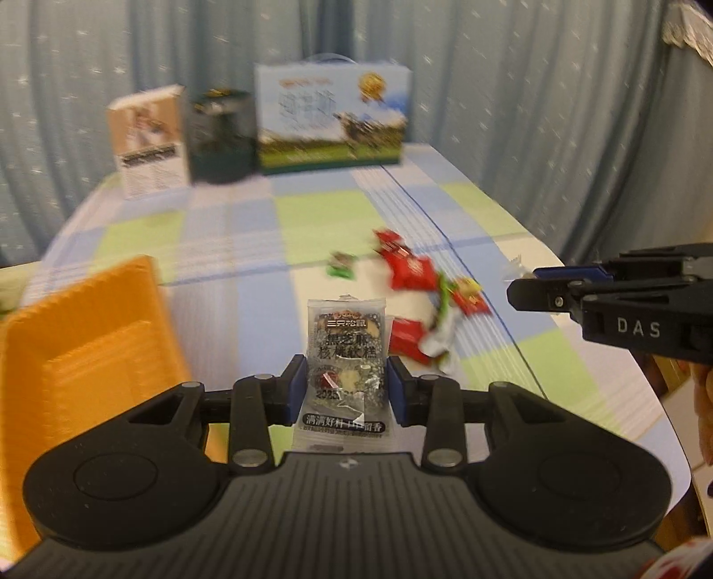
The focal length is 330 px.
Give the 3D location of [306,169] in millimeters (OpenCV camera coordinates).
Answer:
(-78, -211, 595)

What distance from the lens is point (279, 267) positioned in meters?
0.401

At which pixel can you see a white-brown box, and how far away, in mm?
(149, 140), 468 mm

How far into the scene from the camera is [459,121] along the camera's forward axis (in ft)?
2.649

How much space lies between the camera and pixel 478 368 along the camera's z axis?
0.305 meters

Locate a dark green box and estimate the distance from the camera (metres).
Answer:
(221,136), 0.513 metres

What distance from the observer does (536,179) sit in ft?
3.376

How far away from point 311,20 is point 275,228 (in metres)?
0.475

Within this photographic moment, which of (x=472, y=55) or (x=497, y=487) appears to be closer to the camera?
(x=497, y=487)

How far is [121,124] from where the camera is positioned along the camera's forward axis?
1.404 feet

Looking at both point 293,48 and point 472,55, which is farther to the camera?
point 472,55

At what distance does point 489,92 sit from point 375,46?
34.6 cm

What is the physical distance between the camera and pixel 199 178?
57.2cm

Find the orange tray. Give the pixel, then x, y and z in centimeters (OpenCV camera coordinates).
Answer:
[89, 338], at (-29.0, 6.4, 28.6)

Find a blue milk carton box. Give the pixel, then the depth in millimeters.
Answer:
[333, 119], 547 millimeters

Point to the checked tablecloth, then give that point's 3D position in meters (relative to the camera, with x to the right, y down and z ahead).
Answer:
(268, 232), at (-0.112, -0.069, 0.452)

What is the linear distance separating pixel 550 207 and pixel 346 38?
92.7 cm

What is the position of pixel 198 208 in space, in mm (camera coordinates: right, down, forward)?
(-246, -120, 496)

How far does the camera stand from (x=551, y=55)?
0.707m

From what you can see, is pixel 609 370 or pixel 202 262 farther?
pixel 202 262

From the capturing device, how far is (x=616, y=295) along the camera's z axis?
0.355 feet

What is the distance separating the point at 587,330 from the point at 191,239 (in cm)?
46.3
